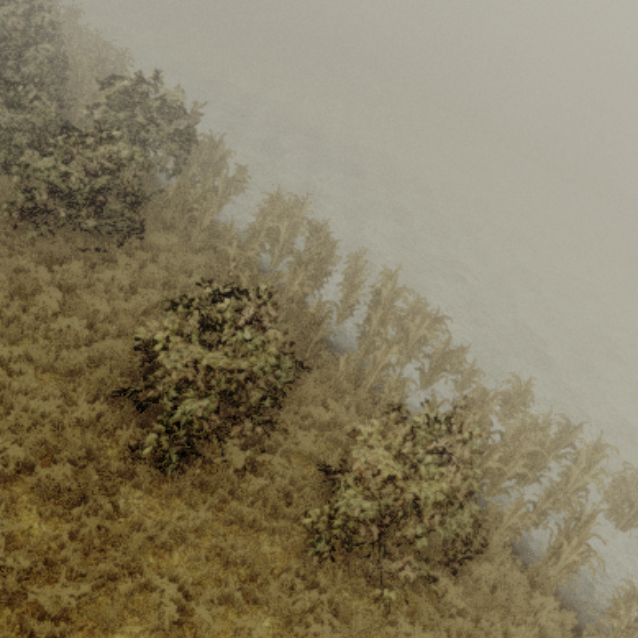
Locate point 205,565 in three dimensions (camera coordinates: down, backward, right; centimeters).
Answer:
(354, -794, -157)

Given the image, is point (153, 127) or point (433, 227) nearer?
point (153, 127)

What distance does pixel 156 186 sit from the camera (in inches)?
703

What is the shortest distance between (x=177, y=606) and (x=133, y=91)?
1378cm

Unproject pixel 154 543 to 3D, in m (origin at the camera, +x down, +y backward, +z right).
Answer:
(3.07, -7.65, -2.19)

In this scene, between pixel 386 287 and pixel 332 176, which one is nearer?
pixel 386 287

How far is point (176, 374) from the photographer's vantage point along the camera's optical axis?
8.07 meters

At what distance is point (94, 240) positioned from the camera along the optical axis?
13.5 meters

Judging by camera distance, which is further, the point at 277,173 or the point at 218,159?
the point at 277,173

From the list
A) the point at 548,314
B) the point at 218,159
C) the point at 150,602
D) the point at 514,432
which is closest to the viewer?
the point at 150,602

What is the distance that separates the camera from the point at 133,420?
9043 mm

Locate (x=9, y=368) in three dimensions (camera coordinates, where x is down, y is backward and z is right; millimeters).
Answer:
(821, -9835, -5204)

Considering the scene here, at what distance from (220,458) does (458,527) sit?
3.99 metres

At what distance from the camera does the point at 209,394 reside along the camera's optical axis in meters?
8.61

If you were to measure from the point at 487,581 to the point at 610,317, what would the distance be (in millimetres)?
20630

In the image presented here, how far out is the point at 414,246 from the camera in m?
22.7

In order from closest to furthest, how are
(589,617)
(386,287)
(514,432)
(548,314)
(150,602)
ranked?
(150,602), (589,617), (514,432), (386,287), (548,314)

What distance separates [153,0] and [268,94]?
2562 cm
